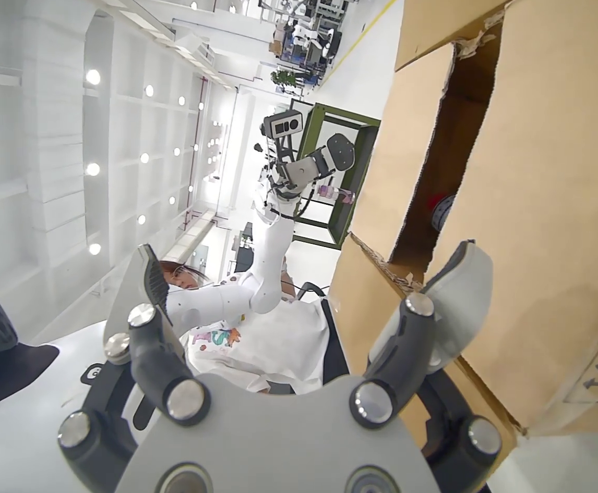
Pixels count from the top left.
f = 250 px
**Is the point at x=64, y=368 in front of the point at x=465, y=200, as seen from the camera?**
no

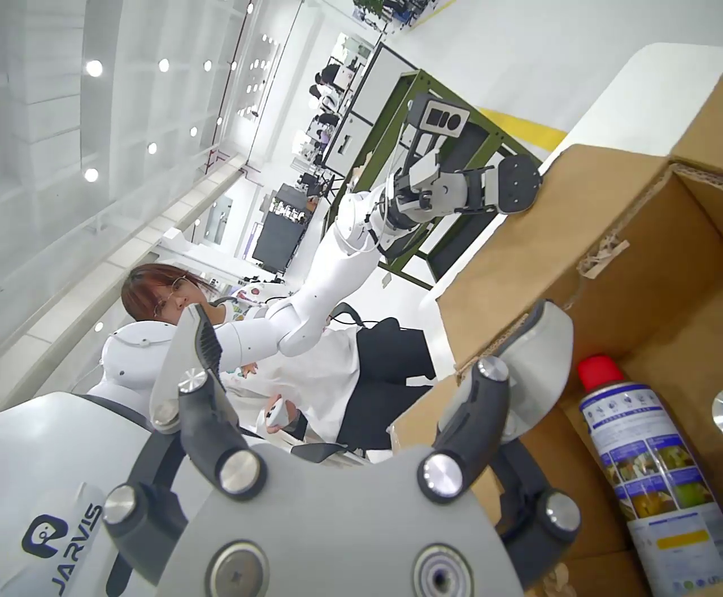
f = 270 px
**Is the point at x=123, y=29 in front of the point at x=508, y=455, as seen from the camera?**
no

